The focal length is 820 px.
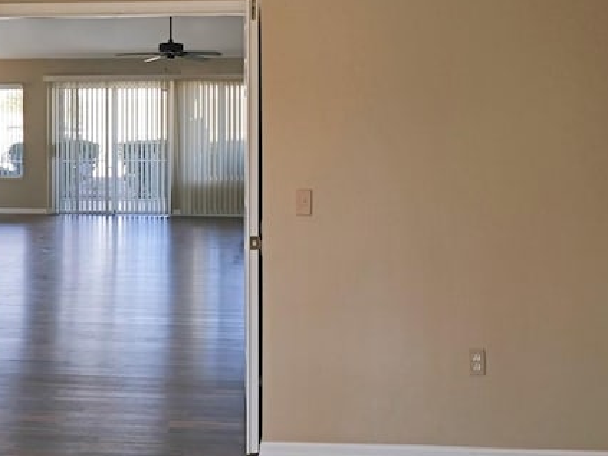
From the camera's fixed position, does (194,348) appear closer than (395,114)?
No

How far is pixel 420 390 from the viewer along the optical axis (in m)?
3.30

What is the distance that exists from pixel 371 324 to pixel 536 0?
1.41 m

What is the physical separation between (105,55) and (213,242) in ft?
16.1

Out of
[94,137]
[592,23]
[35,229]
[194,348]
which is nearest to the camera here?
[592,23]

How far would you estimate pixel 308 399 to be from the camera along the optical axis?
10.9 ft

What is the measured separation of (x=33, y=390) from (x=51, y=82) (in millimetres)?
10924

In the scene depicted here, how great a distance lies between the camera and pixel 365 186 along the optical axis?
328cm

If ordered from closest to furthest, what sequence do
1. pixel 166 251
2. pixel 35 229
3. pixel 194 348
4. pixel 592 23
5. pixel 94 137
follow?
pixel 592 23
pixel 194 348
pixel 166 251
pixel 35 229
pixel 94 137

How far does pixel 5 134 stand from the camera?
47.4ft

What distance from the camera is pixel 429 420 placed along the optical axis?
10.8ft

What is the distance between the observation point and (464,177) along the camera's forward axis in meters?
3.26

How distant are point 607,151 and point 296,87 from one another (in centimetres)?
123

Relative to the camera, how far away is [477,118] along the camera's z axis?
3.25m

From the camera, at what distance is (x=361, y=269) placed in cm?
329

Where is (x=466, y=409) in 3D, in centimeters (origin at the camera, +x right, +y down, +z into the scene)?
(65, 72, 330)

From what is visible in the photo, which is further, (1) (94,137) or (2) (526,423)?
(1) (94,137)

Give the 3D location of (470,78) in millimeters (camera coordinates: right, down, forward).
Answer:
(648, -582, 3244)

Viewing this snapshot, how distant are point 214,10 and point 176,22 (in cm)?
630

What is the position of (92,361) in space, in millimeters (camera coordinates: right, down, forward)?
(-1261, 798, 4820)

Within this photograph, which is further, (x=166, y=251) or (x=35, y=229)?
(x=35, y=229)

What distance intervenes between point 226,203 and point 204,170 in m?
0.69

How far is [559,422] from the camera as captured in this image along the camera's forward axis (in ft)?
10.8
